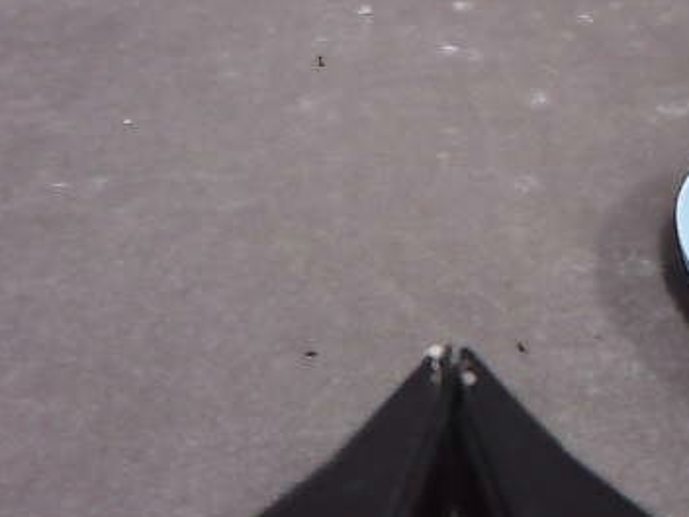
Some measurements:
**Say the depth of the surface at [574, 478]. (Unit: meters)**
The camera is 0.091 m from the surface at [574, 478].

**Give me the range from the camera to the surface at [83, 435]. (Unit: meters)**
0.288 m.

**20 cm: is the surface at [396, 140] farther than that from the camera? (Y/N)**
Y

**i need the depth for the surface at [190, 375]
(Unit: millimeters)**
Maybe 306 mm.

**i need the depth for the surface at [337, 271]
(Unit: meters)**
It's 0.347 m away.

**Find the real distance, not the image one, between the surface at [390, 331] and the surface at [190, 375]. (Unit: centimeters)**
6.8 cm

